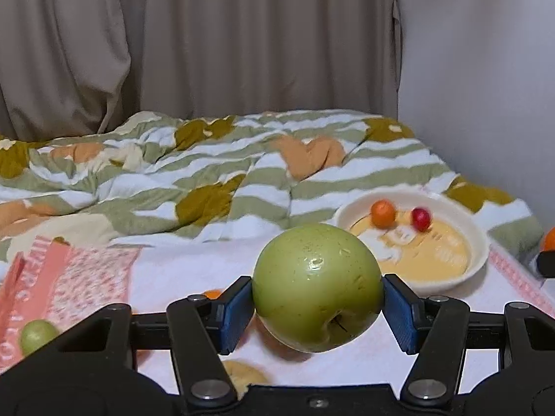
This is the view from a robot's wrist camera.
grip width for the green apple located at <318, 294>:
5.0 cm
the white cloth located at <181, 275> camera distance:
41.3 cm
